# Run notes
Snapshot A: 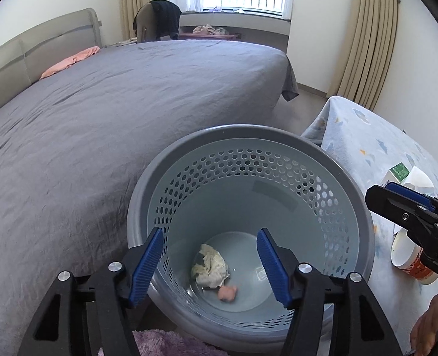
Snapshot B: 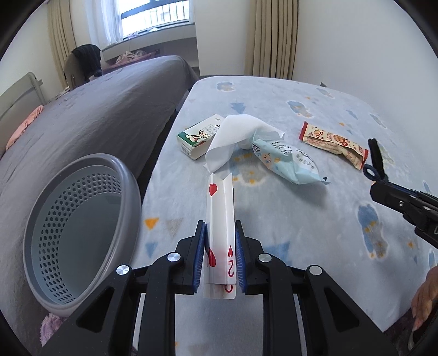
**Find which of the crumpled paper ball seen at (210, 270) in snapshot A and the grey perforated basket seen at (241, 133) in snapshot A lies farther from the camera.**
The crumpled paper ball.

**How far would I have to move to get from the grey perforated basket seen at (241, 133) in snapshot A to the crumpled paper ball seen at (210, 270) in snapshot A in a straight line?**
Somewhere around 25.4 cm.

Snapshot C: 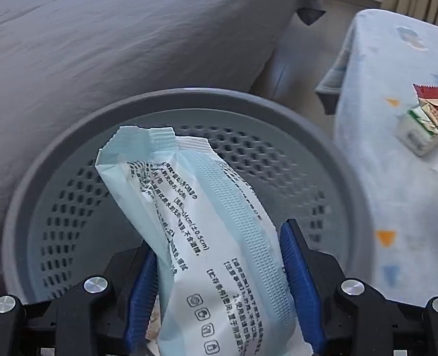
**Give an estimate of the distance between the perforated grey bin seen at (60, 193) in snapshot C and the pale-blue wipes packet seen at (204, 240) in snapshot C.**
It comes to 21.8 cm.

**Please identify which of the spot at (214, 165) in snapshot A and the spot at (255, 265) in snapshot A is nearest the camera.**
Should be the spot at (214, 165) in snapshot A.

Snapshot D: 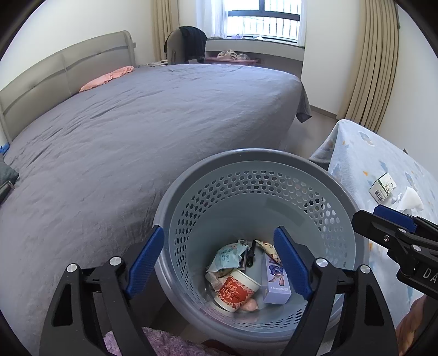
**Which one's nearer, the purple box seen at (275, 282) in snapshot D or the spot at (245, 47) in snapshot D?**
The purple box seen at (275, 282) in snapshot D is closer to the camera.

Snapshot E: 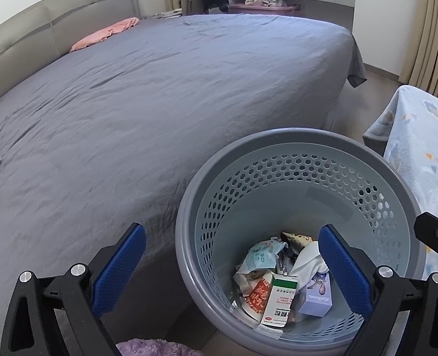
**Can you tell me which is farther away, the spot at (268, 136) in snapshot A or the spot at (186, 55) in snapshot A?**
The spot at (186, 55) in snapshot A is the more distant one.

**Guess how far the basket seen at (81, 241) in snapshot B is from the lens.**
Estimated at 27.1 cm.

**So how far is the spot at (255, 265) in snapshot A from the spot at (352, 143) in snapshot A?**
Roughly 32.6 cm.

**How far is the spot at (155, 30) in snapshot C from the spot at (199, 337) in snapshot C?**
My estimate is 40.0 cm.

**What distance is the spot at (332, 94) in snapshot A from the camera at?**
The spot at (332, 94) in snapshot A sits about 150.6 cm away.

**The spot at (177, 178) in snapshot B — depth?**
Maybe 20.9 cm.

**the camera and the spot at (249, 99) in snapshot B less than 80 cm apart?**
yes

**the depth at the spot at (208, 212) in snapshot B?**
Depth: 12.1 cm.

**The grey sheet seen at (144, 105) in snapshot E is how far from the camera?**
33.4 cm from the camera.

